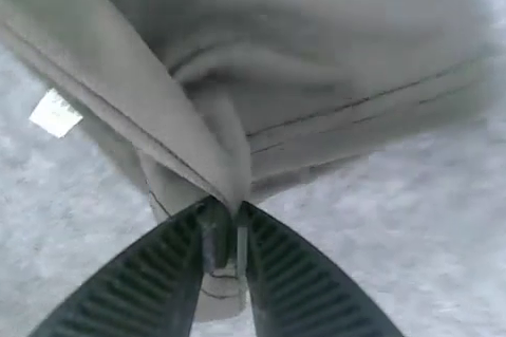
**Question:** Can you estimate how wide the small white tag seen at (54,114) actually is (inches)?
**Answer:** 0.6 inches.

